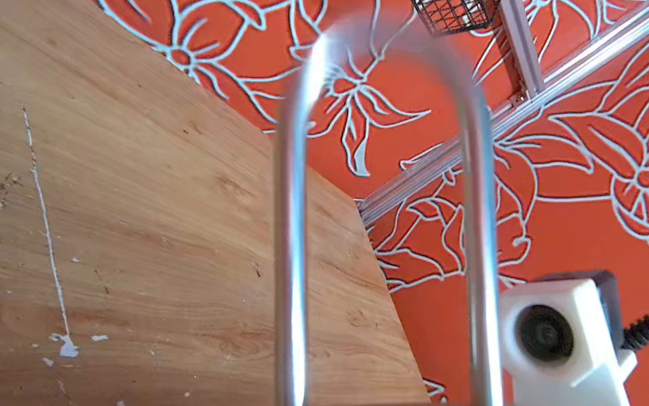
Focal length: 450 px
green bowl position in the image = green bowl not visible
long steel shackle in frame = yes
